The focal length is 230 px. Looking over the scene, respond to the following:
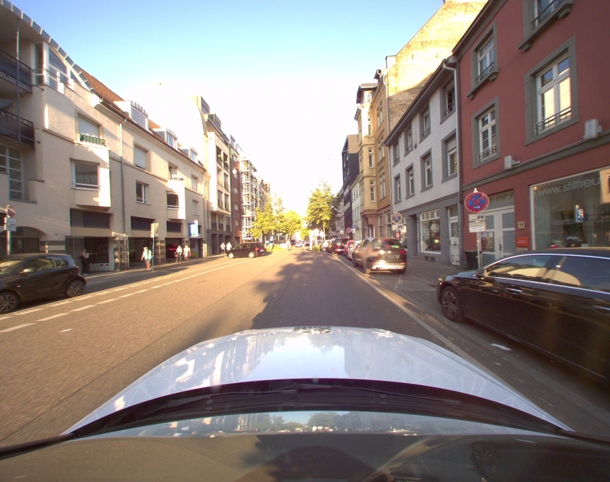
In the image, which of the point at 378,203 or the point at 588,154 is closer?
the point at 588,154

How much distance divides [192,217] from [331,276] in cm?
2071

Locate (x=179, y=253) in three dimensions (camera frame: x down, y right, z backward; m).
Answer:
(1.26, -11.71, -20.66)

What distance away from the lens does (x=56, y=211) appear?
11686mm

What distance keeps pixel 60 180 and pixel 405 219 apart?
830 inches

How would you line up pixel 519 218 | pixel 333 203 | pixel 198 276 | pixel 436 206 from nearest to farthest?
pixel 519 218
pixel 198 276
pixel 436 206
pixel 333 203

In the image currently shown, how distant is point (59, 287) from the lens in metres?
7.38

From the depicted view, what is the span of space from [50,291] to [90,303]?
5.32 ft

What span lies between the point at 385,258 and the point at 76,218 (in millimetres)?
18199

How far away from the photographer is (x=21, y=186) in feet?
38.0

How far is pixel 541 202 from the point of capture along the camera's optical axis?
729 cm

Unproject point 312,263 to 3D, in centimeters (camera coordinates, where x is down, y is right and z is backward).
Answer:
(160, 21, -1581)

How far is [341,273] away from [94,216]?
17.1m

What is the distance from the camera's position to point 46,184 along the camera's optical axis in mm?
11289

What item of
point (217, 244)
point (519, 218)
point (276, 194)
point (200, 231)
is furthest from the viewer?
point (276, 194)

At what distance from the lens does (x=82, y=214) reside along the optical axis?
1433 centimetres

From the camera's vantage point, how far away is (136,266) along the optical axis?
1899cm

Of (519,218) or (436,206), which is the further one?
(436,206)

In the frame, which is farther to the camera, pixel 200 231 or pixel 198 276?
pixel 200 231

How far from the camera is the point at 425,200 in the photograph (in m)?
13.9

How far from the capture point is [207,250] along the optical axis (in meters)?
28.2

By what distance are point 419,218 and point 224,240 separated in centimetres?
2721

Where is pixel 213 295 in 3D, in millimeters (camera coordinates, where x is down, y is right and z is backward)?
(1642, -2852, -6813)
